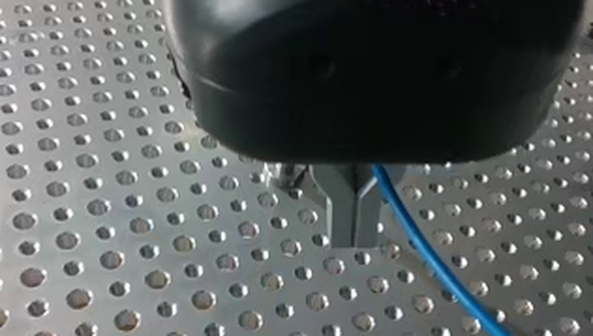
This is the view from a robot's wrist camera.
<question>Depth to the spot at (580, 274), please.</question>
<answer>Roughly 25.7 centimetres</answer>
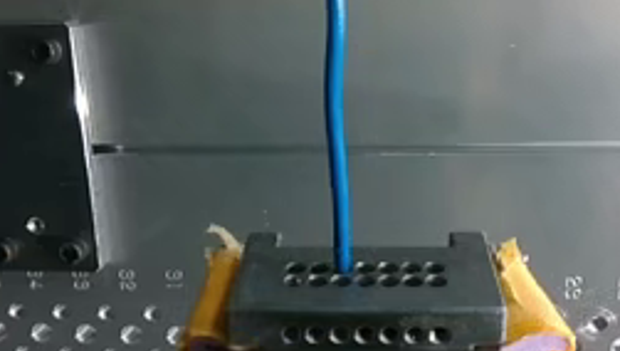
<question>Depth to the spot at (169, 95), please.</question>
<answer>Roughly 29.0 centimetres</answer>
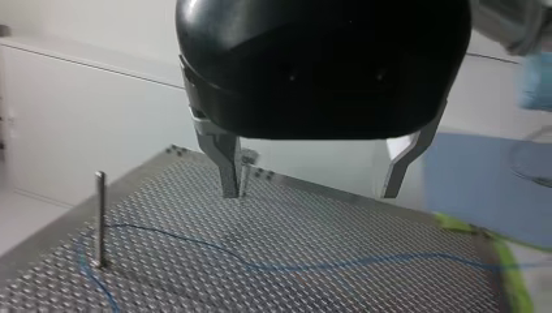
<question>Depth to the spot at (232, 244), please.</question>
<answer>Roughly 70.6 centimetres</answer>
